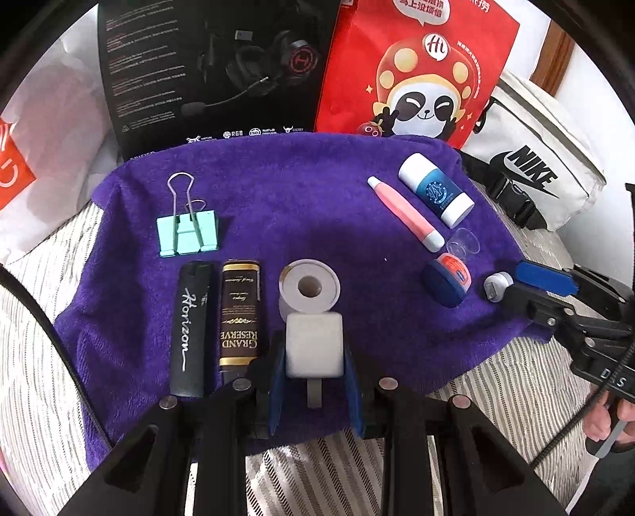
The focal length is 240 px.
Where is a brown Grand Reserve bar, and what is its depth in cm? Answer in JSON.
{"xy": [239, 313], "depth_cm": 12.5}
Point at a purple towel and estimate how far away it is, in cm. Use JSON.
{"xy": [277, 190], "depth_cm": 18.9}
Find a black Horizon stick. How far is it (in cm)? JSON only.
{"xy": [189, 329], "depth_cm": 11.5}
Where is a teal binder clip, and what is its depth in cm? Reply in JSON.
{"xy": [187, 234], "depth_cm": 14.2}
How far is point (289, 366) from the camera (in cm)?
10.0
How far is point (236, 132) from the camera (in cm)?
20.3
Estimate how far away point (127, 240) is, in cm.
13.1
